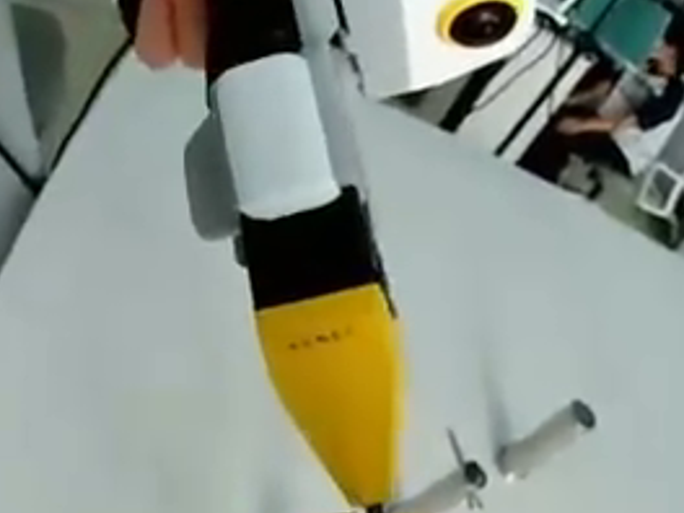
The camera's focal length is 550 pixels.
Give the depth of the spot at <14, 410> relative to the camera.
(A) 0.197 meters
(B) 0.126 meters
(A)
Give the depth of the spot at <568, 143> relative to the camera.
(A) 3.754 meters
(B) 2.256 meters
(B)
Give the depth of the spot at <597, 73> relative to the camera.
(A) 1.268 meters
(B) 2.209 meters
(B)
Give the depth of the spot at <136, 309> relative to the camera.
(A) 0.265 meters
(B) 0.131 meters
(A)
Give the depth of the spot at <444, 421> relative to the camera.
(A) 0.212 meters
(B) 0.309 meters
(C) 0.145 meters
(B)
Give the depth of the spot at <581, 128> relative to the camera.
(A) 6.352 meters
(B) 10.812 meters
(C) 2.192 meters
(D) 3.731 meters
(C)
